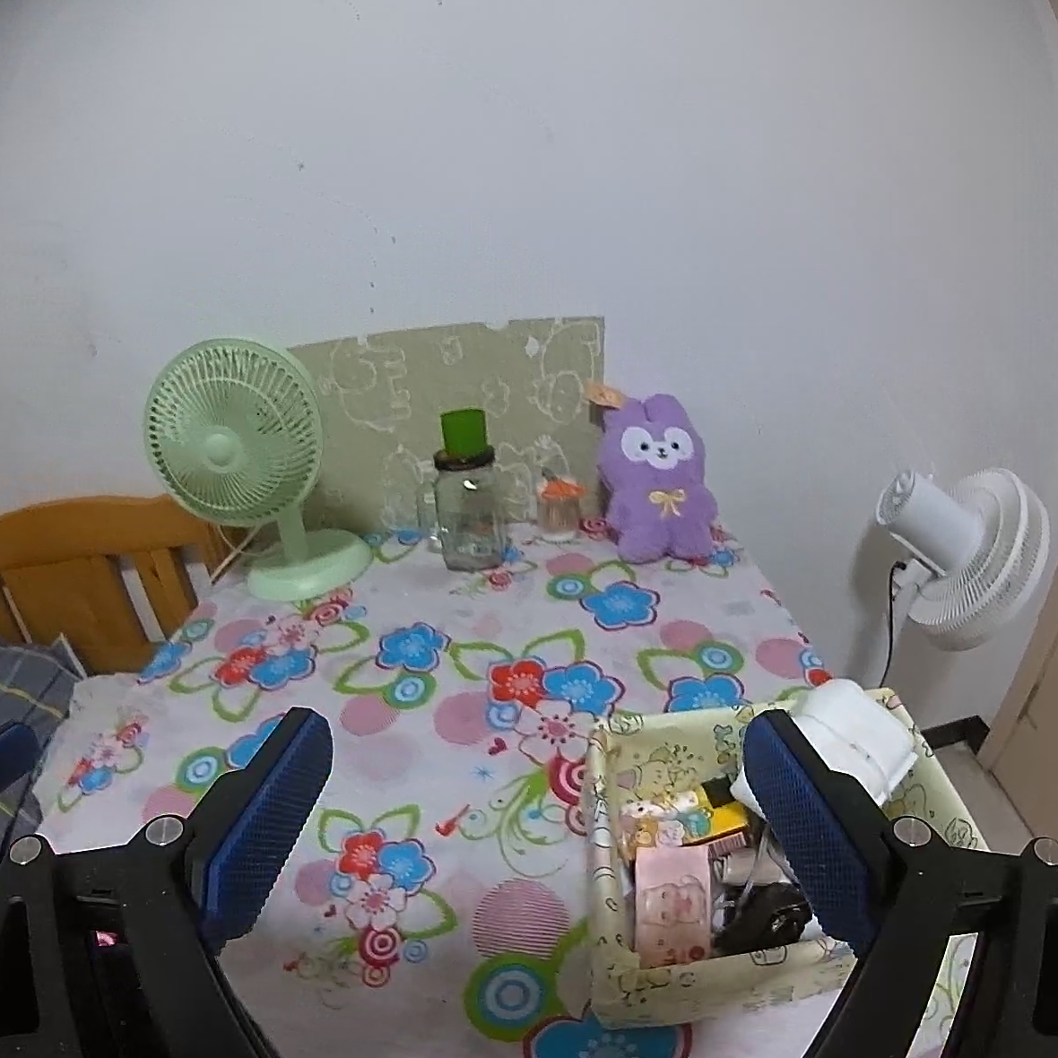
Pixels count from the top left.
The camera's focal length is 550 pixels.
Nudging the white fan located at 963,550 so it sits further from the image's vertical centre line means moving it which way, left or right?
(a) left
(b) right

b

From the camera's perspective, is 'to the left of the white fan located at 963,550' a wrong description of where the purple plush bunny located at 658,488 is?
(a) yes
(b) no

b

